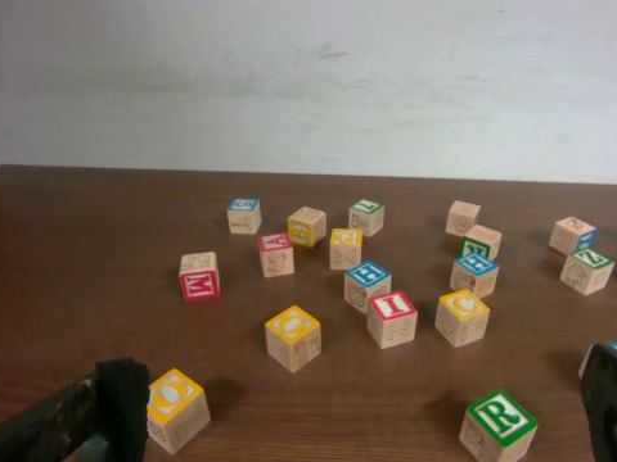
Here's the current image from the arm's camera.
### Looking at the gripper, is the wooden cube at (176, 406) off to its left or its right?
Should be left.

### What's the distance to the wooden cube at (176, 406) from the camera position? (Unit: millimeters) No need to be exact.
The wooden cube at (176, 406) sits about 246mm away.

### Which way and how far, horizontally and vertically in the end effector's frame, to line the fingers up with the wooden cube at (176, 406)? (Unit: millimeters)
You'd move 103mm to the left and 129mm down.

